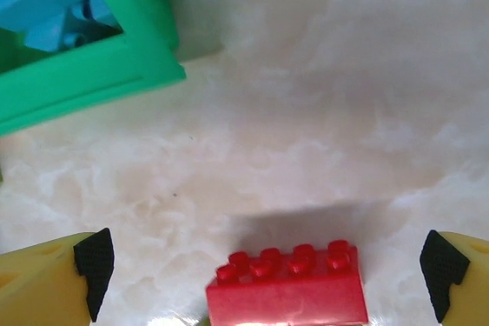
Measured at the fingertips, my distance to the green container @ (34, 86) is 13 cm.
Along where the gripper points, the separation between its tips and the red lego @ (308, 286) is 2 cm.
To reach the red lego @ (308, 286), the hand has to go right.
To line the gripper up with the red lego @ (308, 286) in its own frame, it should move 2 cm right and 4 cm down.
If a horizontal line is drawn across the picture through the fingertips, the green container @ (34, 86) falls above it.
